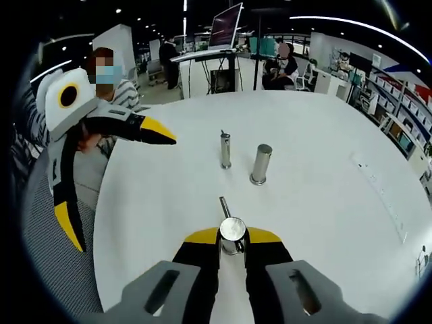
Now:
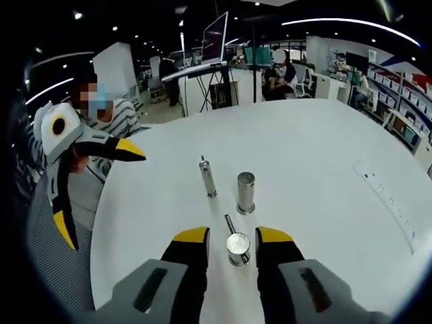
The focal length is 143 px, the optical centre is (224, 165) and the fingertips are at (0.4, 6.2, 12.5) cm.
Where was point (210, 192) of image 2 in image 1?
[225, 163]
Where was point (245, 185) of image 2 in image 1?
[263, 155]
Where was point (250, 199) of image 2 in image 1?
[264, 171]
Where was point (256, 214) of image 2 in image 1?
[267, 186]
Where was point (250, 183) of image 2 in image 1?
[268, 153]
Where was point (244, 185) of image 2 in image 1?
[262, 155]
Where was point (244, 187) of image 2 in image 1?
[262, 157]
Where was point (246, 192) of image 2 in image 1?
[262, 163]
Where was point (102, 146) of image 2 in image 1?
[122, 124]
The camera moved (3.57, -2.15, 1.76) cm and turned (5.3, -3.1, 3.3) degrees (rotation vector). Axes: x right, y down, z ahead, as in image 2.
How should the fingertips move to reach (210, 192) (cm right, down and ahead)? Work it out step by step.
In image 1: (225, 163)
Lens distortion: small
Without the rotation = (225, 163) rotated by (-5.3, 3.1, -3.3) degrees = (233, 176)
Parallax in x = 233 - 210 = 23 px
Pixels from centre = 233 - 224 = 9 px
Depth = (focal length × move right - pixels from centre × move ahead) / parallax = (143 × 3.57 - 9 × 1.76) / 23 = (510.51 - 15.84) / 23 = 494.67 / 23 = 21.5 cm
Right of the camera = (x - centre x) × depth / focal length = (210 - 224) × 21.5 / 143 = -2.1 cm
Down from the camera = (y - centre y) × depth / focal length = (192 - 165) × 21.5 / 143 = 4.1 cm
From the fingertips = (right, down, depth) - fingertips = (-2.1, 4.1, 21.5) - (0.4, 6.2, 12.5) = (-2.5, -2.1, 9.0) cm
If I closed now, would that point be between the fingertips? no
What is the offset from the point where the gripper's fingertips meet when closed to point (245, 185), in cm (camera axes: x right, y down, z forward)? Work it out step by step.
In image 1: (263, 155)
Lens distortion: small
Without the rotation = (263, 155) rotated by (-5.3, 3.1, -3.3) degrees = (271, 166)
Parallax in x = 271 - 245 = 26 px
Pixels from centre = 271 - 224 = 47 px
Depth = (focal length × move right - pixels from centre × move ahead) / parallax = (143 × 3.57 - 47 × 1.76) / 26 = (510.51 - 82.72) / 26 = 427.79 / 26 = 16.5 cm
Right of the camera = (x - centre x) × depth / focal length = (245 - 224) × 16.5 / 143 = 2.4 cm
Down from the camera = (y - centre y) × depth / focal length = (185 - 165) × 16.5 / 143 = 2.3 cm
From the fingertips = (right, down, depth) - fingertips = (2.4, 2.3, 16.5) - (0.4, 6.2, 12.5) = (2.0, -3.9, 4.0) cm
If I closed now, would that point be between the fingertips? no
